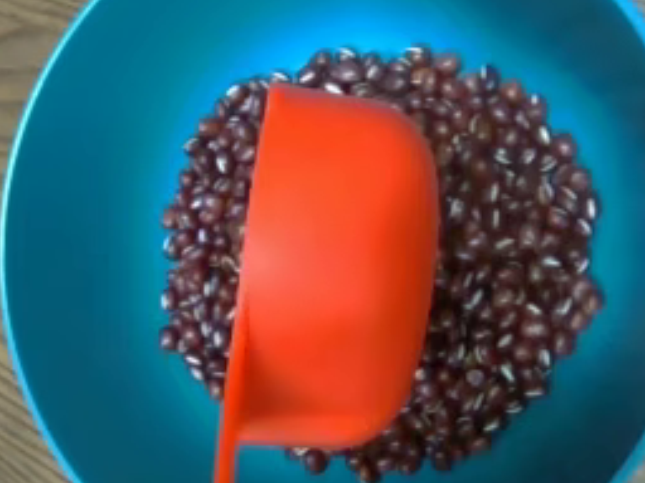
What distance is the orange scoop at [323, 267] from the camera at (cm)? Round it. Answer in JSON.
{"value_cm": 12}
Which lies at a shorter distance from the camera: the spot at [641, 350] or the spot at [220, 192]? Answer in JSON.
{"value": "spot at [641, 350]"}
Report the depth value at the spot at [84, 167]. Answer in cm. Round it. Answer in JSON.
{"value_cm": 23}
Looking at this photo, is the spot at [474, 76] farther from the camera than the spot at [409, 142]? Answer in JSON.
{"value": true}
Estimate the camera's range to the spot at [6, 8]. Answer in cm. Round it. Answer in JSON.
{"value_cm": 34}
